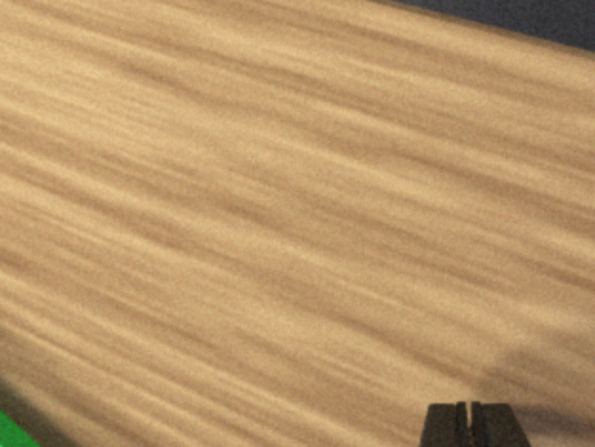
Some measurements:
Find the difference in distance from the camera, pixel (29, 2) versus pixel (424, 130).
Around 4.3 cm
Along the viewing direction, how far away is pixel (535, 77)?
Around 13.1 cm
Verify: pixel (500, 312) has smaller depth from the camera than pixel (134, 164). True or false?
True
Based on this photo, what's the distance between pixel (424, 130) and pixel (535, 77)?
Around 2.3 cm
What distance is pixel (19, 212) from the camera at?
Around 17.5 cm
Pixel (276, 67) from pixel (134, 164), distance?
Around 3.7 cm
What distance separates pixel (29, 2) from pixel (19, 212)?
Around 4.9 cm
